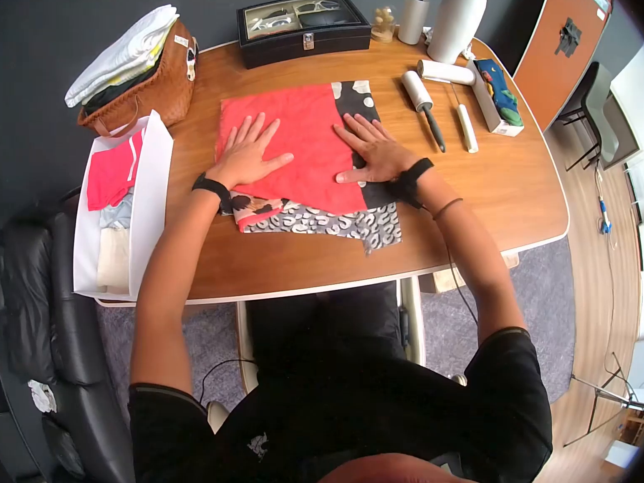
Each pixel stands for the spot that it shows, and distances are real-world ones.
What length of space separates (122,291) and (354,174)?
1.832 feet

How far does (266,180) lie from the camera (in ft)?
1.551

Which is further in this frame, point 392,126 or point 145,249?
point 392,126

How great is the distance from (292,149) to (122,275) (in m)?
0.465

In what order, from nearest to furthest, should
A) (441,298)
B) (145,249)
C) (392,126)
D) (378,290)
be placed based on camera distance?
(145,249)
(392,126)
(378,290)
(441,298)

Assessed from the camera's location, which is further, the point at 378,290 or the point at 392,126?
the point at 378,290

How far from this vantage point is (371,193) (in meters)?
0.473

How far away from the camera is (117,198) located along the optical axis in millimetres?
427

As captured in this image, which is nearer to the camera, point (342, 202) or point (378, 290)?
point (342, 202)

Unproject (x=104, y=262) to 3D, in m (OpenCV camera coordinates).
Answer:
(-0.502, 0.051, 0.435)

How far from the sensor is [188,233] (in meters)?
0.328

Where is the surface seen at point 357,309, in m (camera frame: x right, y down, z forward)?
(0.084, 0.161, 0.589)

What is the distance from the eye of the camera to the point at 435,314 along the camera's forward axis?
1.142m

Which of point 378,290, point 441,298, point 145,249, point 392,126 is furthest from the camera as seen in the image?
point 441,298

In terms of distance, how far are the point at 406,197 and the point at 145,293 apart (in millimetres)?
460

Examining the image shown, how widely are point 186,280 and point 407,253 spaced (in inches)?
14.85

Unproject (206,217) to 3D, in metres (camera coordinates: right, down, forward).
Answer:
(-0.174, -0.036, 0.360)

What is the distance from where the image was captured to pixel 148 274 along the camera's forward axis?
296mm

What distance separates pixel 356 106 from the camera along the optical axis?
19.90 inches

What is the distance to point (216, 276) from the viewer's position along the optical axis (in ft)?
1.623

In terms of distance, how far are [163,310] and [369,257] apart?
349 millimetres

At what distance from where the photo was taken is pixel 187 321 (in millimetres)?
1171

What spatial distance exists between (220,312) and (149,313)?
3.281 ft
